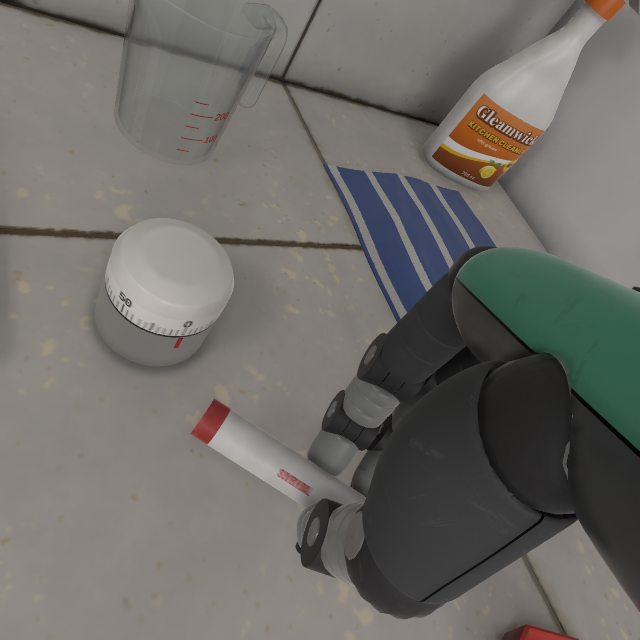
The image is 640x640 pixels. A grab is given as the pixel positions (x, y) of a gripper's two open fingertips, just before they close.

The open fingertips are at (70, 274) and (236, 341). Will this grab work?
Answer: Yes

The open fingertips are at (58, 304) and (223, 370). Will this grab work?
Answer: No

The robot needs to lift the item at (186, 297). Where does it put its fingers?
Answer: [[86, 261], [236, 324]]

